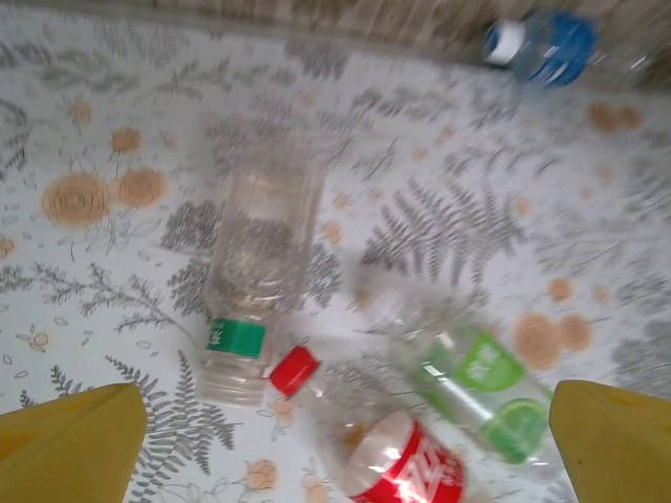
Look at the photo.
point-to-point distance the red cap @ 295,371–the spot at pixel 343,118: 217 millimeters.
